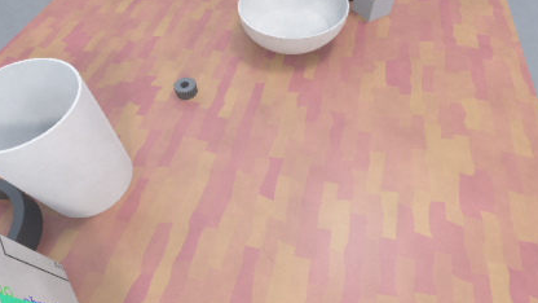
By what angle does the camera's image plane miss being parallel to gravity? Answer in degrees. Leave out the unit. 57
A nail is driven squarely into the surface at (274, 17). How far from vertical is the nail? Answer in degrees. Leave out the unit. 1
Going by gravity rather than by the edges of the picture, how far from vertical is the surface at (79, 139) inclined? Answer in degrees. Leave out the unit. 2
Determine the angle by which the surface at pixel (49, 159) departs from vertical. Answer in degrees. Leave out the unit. 1
